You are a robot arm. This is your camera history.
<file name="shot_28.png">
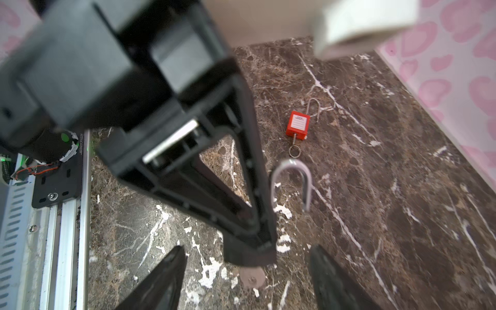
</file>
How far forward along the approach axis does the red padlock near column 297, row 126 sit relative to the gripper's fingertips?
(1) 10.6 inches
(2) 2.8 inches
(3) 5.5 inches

(1) 10.6 inches

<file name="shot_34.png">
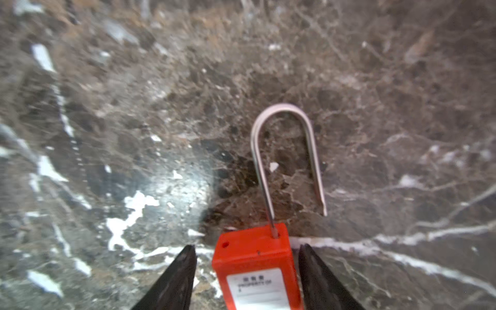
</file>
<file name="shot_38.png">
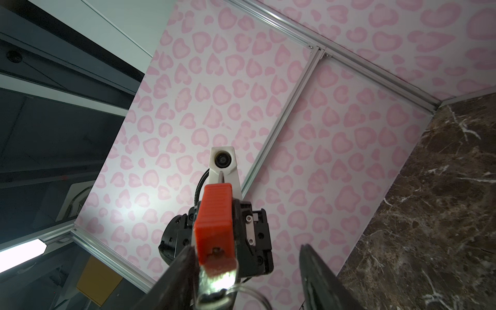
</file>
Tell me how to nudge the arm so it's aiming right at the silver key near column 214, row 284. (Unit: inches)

left by 0.6 inches, then down by 0.4 inches

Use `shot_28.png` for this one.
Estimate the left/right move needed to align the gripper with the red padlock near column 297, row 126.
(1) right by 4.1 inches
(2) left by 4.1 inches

(1) right by 4.1 inches

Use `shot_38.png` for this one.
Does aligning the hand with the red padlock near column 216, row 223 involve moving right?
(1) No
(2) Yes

(1) No

